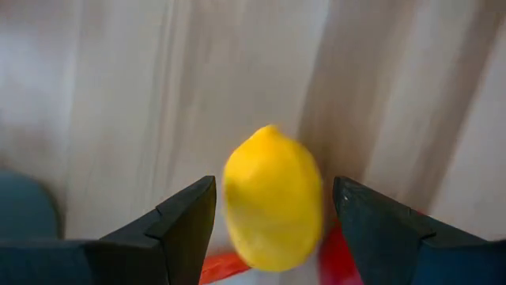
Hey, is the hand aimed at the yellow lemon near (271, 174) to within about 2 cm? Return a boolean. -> true
